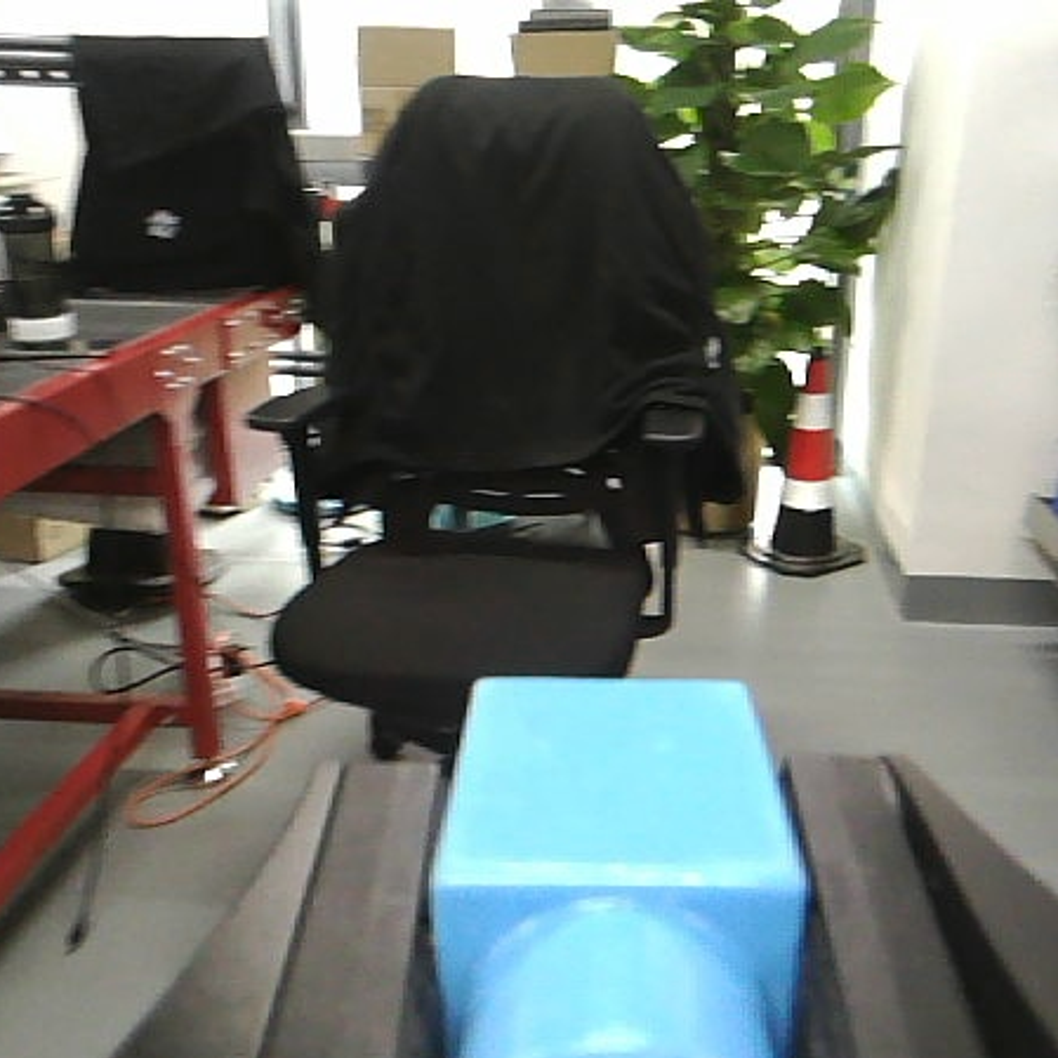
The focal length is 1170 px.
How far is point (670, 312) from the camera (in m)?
1.72
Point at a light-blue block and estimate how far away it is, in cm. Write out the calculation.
Position in the image: (613, 790)
Edge pixels: (430, 904), (809, 904)
Apparent span = 809 - 430 = 379 px
Physical span ≈ 2.9 cm
Depth = focal length × physical span / apparent span = 1170 × 2.9 / 379 = 9.0 cm
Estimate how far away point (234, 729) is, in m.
2.14
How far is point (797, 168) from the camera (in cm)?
255.0
